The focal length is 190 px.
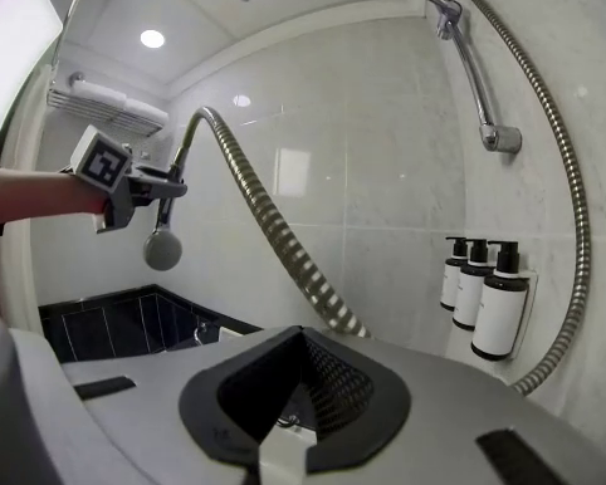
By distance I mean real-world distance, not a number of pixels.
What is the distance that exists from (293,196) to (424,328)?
565 mm

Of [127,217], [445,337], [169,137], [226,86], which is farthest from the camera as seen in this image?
[169,137]

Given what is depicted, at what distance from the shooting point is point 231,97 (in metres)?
0.682

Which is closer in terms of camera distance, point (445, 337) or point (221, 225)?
point (445, 337)

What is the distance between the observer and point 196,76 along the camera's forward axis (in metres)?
0.750

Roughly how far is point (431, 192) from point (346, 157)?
261 mm

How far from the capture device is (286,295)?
25.07 inches

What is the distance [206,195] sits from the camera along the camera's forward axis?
29.98 inches

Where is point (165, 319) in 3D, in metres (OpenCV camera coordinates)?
(-0.869, 0.501, 1.012)

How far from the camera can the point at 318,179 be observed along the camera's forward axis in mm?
561

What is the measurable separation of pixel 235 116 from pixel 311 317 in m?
0.840

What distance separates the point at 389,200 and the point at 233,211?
1.813 ft

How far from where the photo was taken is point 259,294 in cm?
68.2

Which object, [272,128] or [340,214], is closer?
[340,214]

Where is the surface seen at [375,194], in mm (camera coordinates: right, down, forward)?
(203, -134, 499)

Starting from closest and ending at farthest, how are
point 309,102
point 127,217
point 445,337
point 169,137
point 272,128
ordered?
point 127,217, point 445,337, point 309,102, point 272,128, point 169,137

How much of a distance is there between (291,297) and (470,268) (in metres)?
0.511

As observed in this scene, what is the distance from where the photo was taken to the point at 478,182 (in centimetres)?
32.6

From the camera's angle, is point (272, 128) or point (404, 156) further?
point (272, 128)

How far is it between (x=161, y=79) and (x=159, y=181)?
1.180 metres

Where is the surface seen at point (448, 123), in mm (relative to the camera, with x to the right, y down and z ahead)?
(410, -328, 395)

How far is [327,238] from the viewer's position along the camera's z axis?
0.564 metres

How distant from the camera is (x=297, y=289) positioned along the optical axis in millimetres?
618
